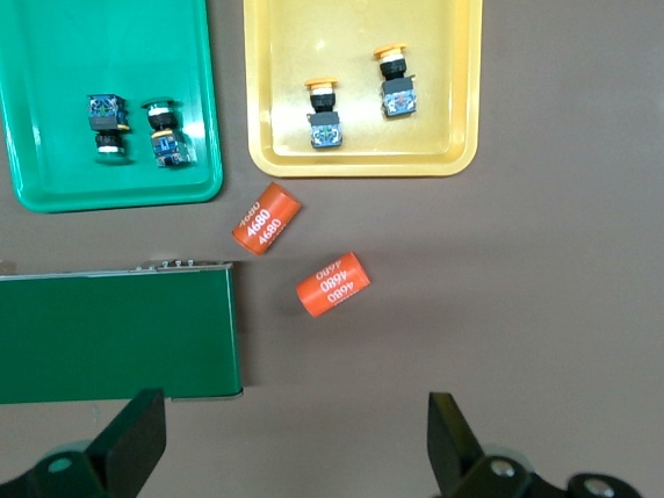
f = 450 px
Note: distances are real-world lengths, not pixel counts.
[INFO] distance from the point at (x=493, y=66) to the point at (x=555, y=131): 108mm
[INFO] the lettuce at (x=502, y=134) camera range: no lettuce visible
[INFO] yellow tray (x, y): (x=361, y=5)
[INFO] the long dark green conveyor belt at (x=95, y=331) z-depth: 509mm
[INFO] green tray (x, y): (x=71, y=17)
